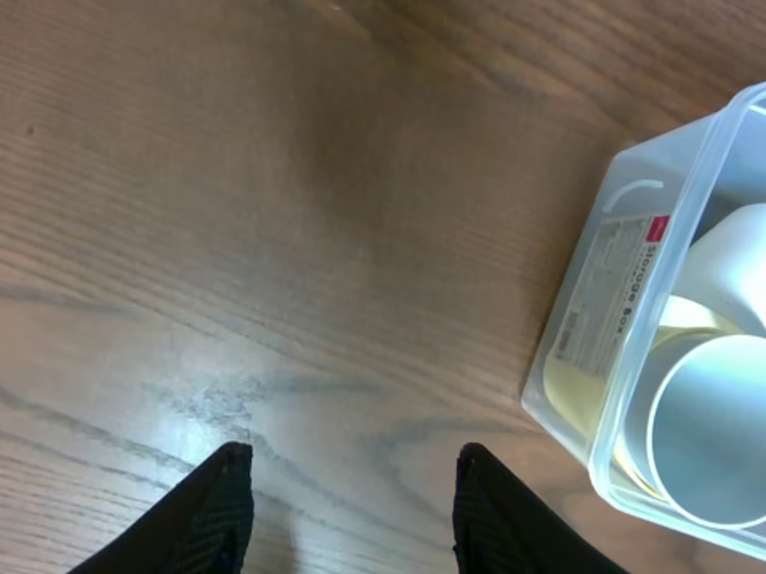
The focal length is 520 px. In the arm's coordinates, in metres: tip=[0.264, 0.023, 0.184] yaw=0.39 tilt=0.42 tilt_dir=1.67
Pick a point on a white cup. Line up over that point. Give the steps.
White cup: at (763, 266)
Going straight down, the gripper lands at: (298, 330)
Offset right in the picture ~ 0.209 m
Offset up in the picture ~ 0.037 m
Picture right, in the arm's axes = (cos(yaw), sin(yaw)) = (cos(0.39), sin(0.39)) = (0.925, 0.380)
Picture up, in the arm's axes = (-sin(yaw), cos(yaw)) = (-0.380, 0.925)
Move = offset right * picture right + offset up * picture up = 0.209 * (0.925, 0.380) + 0.037 * (-0.380, 0.925) = (0.179, 0.114) m
Target = tip + move = (0.264, 0.023) + (0.179, 0.114) = (0.443, 0.137) m
Distance to move = sqrt(0.179**2 + 0.114**2) = 0.212 m
Lined up before the move (within 0.02 m)? 0.212 >= 0.02, so no
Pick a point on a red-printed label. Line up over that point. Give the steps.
Red-printed label: at (659, 222)
Going straight down, the gripper lands at: (298, 330)
Offset right in the picture ~ 0.148 m
Offset up in the picture ~ 0.056 m
Picture right, in the arm's axes = (cos(yaw), sin(yaw)) = (cos(0.39), sin(0.39)) = (0.925, 0.380)
Picture up, in the arm's axes = (-sin(yaw), cos(yaw)) = (-0.380, 0.925)
Move = offset right * picture right + offset up * picture up = 0.148 * (0.925, 0.380) + 0.056 * (-0.380, 0.925) = (0.116, 0.108) m
Target = tip + move = (0.264, 0.023) + (0.116, 0.108) = (0.380, 0.131) m
Distance to move = sqrt(0.116**2 + 0.108**2) = 0.158 m
Lined up before the move (within 0.02 m)? 0.158 >= 0.02, so no
